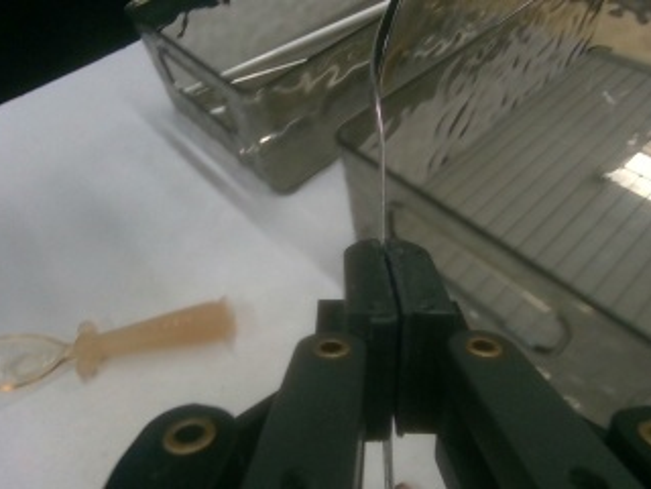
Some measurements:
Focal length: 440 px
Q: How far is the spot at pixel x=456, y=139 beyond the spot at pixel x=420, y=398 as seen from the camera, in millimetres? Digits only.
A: 190
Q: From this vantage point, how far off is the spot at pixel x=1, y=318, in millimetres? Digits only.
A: 252
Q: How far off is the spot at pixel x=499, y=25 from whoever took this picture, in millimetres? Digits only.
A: 231
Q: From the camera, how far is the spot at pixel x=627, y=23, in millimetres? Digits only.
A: 301
